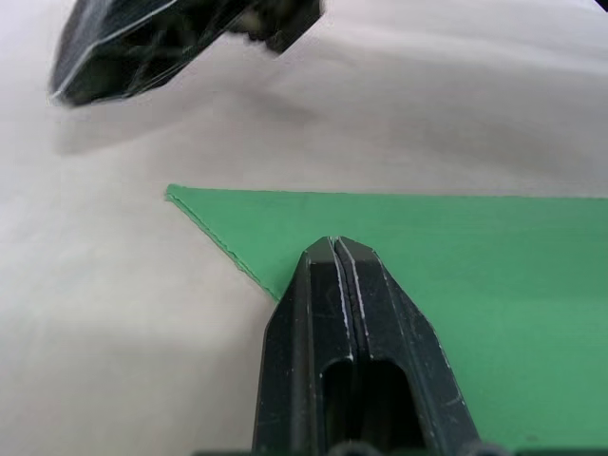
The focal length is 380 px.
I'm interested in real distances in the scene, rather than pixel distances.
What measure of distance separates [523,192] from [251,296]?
10.1cm

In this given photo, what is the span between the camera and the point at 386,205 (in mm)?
121

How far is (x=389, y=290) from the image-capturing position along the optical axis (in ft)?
0.228

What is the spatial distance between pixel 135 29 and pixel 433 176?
0.099m

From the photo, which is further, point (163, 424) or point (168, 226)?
point (168, 226)

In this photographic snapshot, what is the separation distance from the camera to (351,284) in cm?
7.0

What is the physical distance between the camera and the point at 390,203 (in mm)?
124

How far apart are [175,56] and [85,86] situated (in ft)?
0.077

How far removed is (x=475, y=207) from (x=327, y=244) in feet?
0.208

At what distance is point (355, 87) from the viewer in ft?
0.530

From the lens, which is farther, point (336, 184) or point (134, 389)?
point (336, 184)

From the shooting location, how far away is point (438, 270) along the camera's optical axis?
0.103 m

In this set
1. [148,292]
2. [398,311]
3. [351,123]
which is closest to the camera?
[398,311]

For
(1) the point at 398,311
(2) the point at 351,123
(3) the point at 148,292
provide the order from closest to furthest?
(1) the point at 398,311 < (3) the point at 148,292 < (2) the point at 351,123

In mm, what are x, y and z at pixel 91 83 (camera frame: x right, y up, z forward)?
(-53, 36, 92)

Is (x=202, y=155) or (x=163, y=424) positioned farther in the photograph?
(x=202, y=155)

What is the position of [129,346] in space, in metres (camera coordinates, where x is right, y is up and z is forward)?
(-0.040, -0.027, 0.085)

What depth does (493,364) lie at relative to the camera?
0.289ft

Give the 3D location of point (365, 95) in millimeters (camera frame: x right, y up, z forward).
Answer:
(26, 56, 159)

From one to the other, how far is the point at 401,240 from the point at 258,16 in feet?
0.274

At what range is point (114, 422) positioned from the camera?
0.244 ft

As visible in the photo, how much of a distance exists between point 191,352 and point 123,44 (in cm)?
7.4

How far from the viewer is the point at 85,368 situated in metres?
0.082
